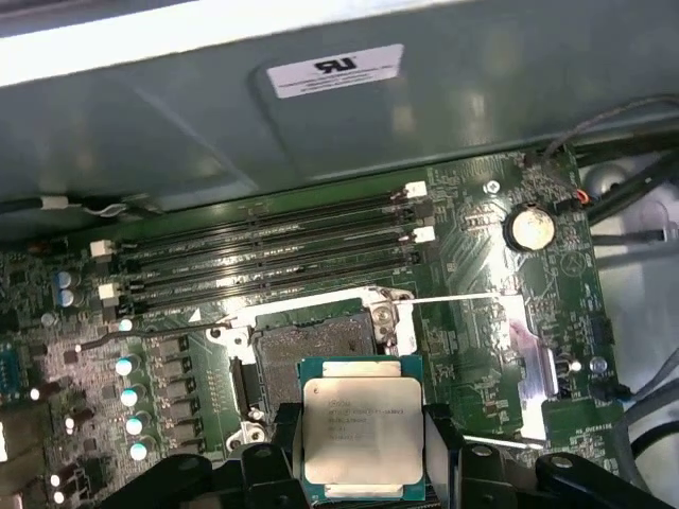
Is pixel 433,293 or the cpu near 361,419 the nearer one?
The cpu near 361,419
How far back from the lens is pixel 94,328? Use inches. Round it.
About 8 inches
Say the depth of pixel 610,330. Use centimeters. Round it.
About 20 centimeters
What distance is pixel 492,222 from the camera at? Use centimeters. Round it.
About 21 centimeters
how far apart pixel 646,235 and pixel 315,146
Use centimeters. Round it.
About 18 centimeters
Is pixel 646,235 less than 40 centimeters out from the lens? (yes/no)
Yes
